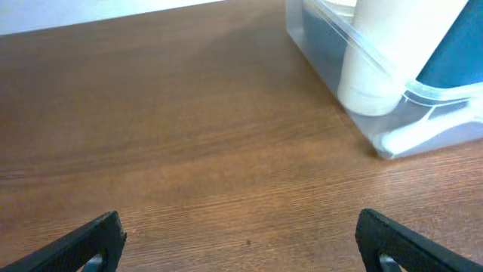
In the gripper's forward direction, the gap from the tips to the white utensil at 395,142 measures fourteen centimetres.
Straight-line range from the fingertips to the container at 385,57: nineteen centimetres.
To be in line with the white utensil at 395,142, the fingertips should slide fifteen centimetres to the right.
